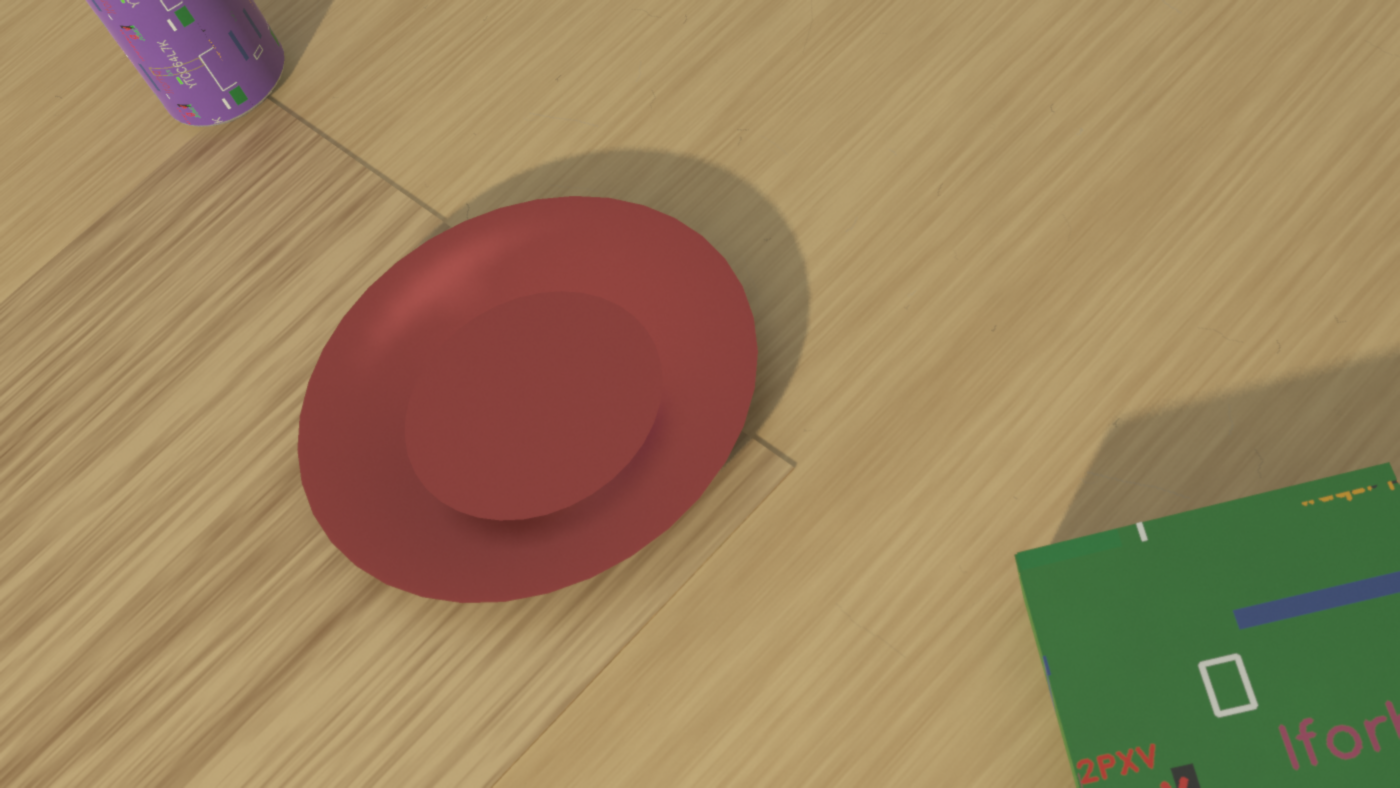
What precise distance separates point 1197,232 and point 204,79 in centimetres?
46.7

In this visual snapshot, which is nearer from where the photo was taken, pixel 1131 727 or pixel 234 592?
pixel 1131 727

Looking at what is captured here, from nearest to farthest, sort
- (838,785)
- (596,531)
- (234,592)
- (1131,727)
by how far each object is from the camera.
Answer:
(1131,727) < (838,785) < (596,531) < (234,592)

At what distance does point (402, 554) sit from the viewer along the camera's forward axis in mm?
664

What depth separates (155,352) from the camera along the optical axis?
77.6 centimetres

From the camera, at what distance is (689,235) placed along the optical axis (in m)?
0.71

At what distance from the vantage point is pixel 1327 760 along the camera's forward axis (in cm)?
51.5

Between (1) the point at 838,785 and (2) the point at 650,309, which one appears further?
(2) the point at 650,309

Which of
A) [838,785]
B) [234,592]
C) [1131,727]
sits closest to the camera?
[1131,727]

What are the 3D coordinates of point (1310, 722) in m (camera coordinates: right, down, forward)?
(0.187, 0.101, 0.522)

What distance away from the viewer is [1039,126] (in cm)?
72.1

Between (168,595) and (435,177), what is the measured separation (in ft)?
0.75

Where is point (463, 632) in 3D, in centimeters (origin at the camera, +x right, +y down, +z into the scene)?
(-9.1, 9.1, 65.4)

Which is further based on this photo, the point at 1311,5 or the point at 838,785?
the point at 1311,5

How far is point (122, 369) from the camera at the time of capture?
0.78 metres

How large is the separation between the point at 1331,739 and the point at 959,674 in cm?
12.8

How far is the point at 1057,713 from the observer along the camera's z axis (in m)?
0.56

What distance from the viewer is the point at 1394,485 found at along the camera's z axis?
55.7 cm

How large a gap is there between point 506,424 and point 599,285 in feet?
0.24

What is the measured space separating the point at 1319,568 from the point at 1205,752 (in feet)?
0.24

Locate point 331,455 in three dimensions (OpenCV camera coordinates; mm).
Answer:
(-151, 25, 700)

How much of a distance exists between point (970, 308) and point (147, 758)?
14.40 inches

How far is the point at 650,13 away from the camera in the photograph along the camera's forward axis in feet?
2.69
